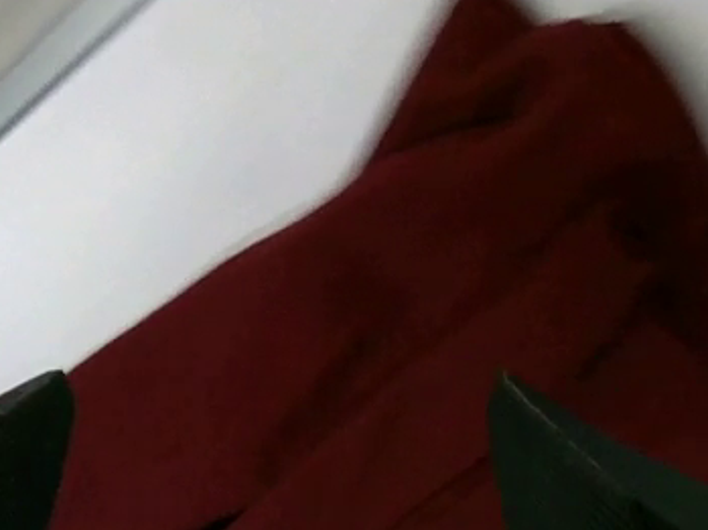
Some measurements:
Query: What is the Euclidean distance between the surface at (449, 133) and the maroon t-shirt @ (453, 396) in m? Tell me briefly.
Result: It's about 0.080 m.
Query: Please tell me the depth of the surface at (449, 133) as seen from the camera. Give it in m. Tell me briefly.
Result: It's 0.243 m away.
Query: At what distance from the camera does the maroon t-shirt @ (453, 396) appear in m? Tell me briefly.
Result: The depth is 0.245 m.
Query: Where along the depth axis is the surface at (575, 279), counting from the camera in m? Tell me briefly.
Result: Close to 0.223 m.
